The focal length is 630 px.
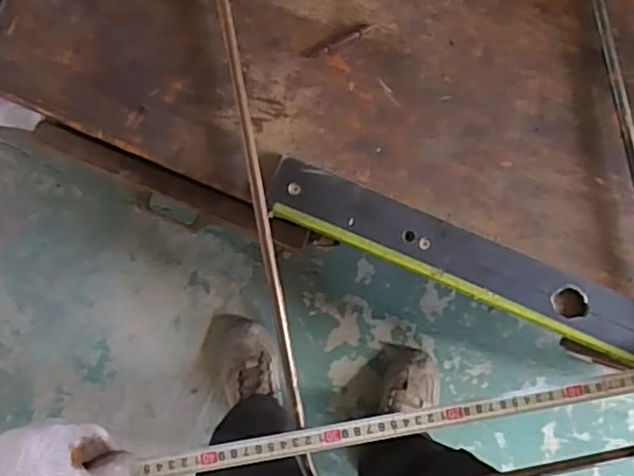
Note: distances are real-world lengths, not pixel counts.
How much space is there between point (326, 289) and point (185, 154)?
80.0 cm

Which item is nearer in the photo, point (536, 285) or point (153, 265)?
point (536, 285)

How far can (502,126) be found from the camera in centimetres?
55.1

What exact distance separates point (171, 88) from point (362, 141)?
175 millimetres

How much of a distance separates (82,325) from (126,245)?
0.608ft

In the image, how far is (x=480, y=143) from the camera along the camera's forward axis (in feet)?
1.809

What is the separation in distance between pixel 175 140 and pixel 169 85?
50 millimetres

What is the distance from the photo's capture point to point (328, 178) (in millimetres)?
538

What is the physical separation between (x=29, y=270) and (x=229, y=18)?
961 millimetres

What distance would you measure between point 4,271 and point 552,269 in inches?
44.74

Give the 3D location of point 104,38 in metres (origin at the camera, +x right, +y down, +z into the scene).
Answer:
(-0.189, -0.177, 0.546)

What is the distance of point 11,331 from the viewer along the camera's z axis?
1.295 meters

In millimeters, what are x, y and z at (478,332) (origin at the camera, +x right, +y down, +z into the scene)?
(339, 197, 1325)

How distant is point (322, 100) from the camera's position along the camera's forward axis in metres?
0.550

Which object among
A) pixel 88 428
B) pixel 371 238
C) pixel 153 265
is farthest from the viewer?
pixel 153 265

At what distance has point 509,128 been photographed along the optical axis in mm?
552

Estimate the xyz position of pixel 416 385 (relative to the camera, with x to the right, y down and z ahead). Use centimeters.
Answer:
(19.9, 29.4, 127.2)

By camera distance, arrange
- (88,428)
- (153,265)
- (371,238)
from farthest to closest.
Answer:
(153,265) > (371,238) > (88,428)

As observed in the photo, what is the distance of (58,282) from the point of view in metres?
1.304

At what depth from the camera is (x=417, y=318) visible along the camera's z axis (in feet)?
4.335

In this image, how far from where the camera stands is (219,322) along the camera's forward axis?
1295 millimetres

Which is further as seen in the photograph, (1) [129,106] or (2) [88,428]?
(1) [129,106]

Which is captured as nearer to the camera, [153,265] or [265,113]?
[265,113]
